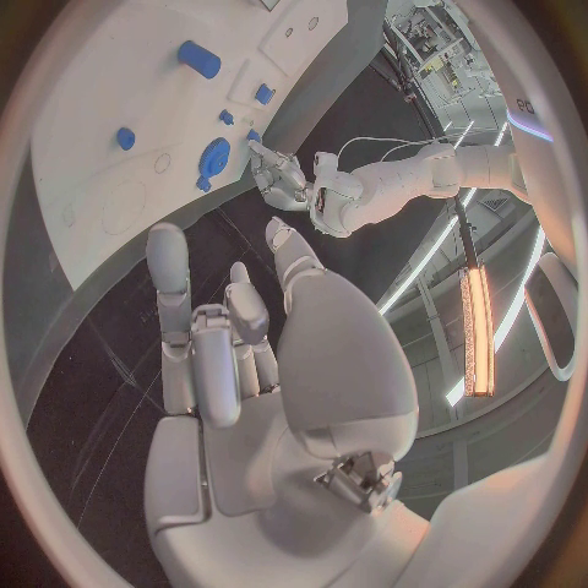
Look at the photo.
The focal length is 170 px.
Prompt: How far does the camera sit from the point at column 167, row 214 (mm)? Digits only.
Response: 219

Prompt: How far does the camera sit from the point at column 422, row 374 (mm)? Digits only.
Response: 2106

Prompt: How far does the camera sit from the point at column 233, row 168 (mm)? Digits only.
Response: 320

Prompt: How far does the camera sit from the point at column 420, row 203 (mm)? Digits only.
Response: 957

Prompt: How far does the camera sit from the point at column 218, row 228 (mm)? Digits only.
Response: 813

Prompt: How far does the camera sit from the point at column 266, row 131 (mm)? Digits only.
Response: 313

